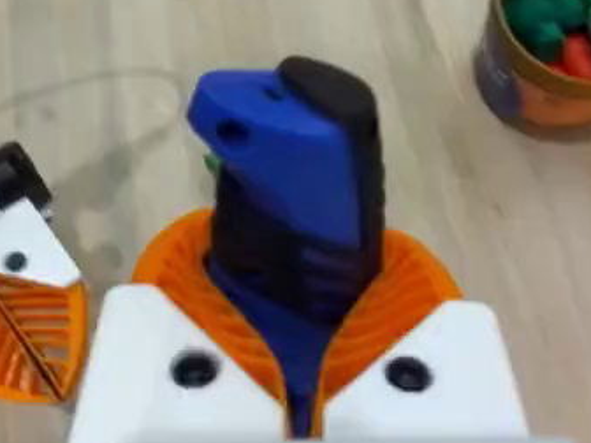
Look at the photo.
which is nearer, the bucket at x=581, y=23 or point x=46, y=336 Point x=46, y=336.
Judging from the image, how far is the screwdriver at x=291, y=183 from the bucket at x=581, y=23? 43 centimeters.
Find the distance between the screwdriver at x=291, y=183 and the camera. 15 centimeters.
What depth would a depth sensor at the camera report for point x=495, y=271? 50 centimeters.
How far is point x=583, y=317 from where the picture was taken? 49 centimeters.
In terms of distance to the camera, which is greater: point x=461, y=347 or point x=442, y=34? Point x=442, y=34.
